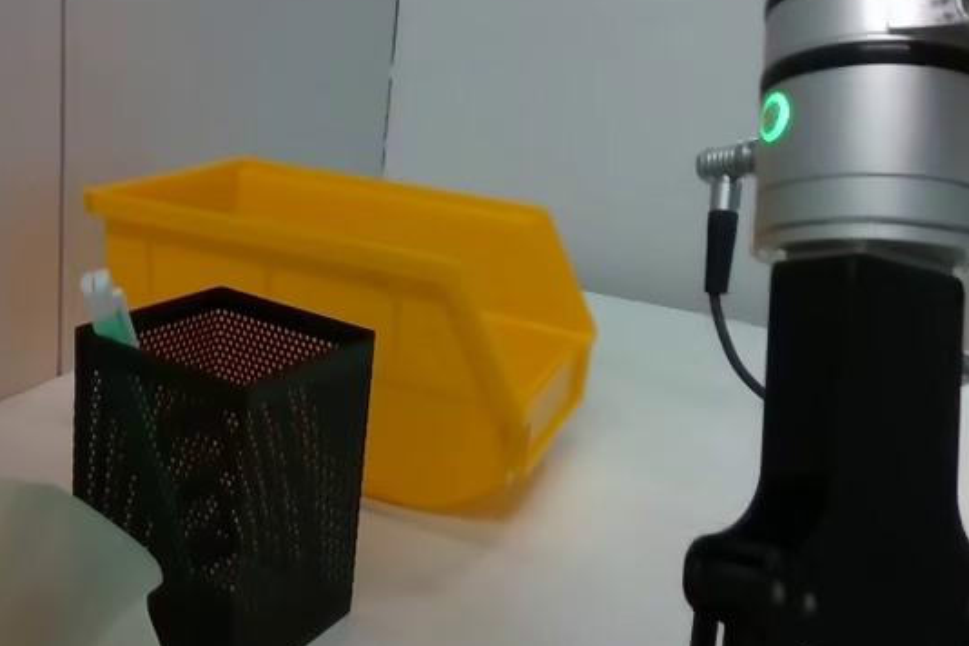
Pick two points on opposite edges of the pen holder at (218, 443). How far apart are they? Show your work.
Real span ≈ 9.7 cm
Edges: (72, 489), (357, 497)
Span in pixels = sqrt((357 - 72)^2 + (497 - 489)^2) = 285 px
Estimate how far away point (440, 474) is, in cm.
48.1
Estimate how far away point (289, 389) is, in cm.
34.4
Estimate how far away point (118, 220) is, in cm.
50.8
